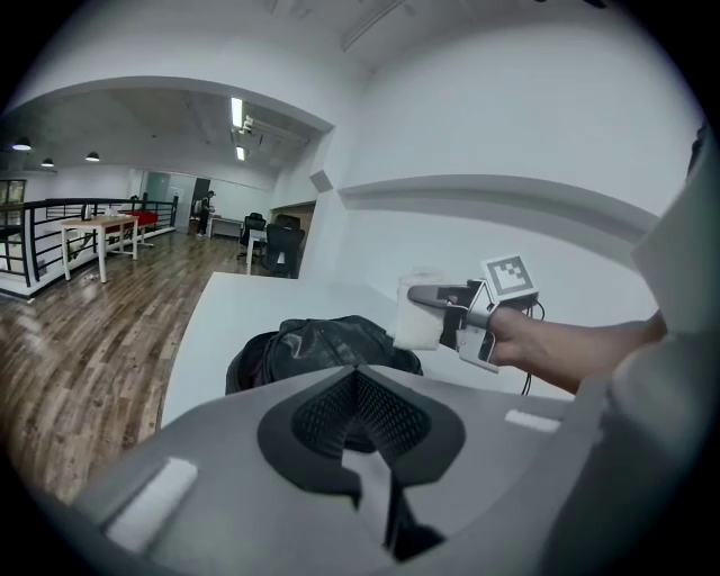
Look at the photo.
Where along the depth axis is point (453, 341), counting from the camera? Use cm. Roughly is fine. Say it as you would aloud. Twenty-four centimetres
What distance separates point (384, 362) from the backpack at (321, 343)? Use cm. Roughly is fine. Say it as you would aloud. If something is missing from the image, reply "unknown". Fourteen centimetres
